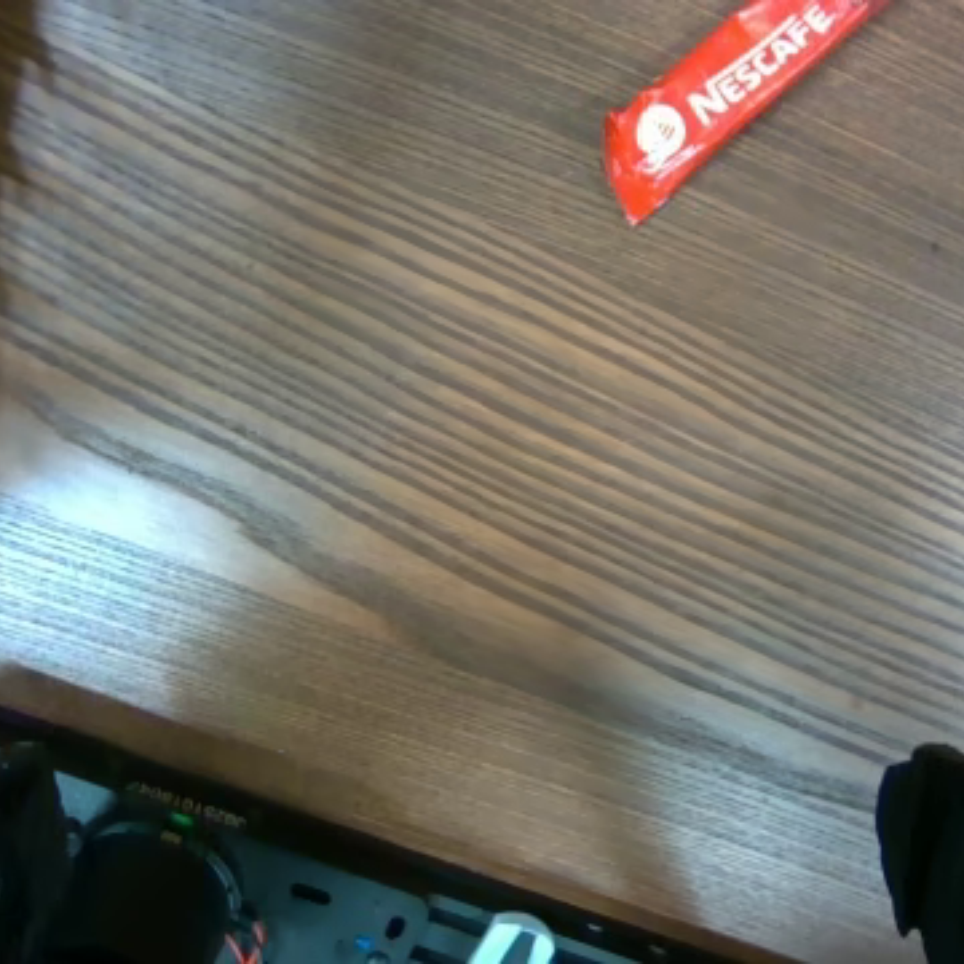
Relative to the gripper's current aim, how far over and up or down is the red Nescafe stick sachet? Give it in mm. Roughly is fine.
right: 75 mm, up: 73 mm
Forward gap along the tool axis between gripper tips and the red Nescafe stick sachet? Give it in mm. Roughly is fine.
around 223 mm
